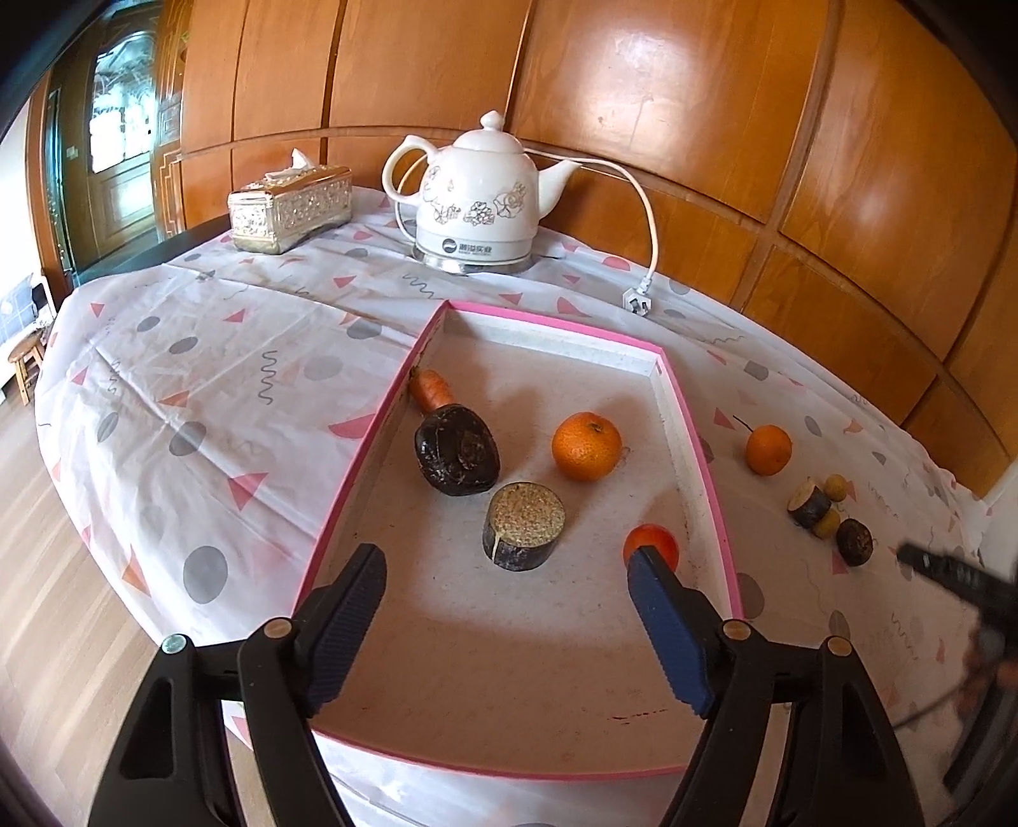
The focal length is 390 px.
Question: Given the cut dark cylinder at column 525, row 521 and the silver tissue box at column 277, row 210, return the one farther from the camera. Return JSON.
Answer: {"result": "silver tissue box"}

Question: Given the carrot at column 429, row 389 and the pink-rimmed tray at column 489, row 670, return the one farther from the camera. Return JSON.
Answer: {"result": "carrot"}

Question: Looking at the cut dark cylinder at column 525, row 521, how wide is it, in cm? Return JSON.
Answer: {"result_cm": 3.2}

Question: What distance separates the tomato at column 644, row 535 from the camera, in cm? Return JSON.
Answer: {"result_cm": 17.8}

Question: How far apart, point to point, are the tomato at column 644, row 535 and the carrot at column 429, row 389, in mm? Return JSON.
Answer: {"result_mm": 147}

